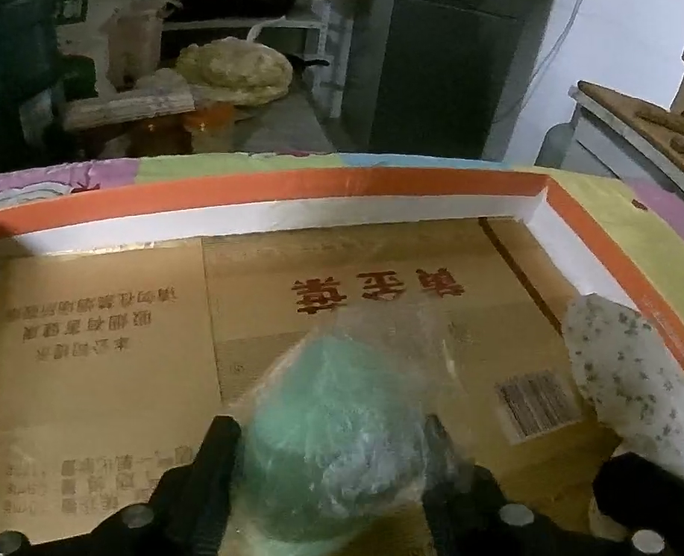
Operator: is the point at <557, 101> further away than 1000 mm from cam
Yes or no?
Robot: Yes
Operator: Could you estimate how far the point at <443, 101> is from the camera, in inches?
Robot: Roughly 70.4 in
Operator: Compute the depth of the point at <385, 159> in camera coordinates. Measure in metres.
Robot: Roughly 0.289 m
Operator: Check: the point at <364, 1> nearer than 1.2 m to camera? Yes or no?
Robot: No
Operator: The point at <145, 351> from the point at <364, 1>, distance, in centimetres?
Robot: Roughly 194.1 cm
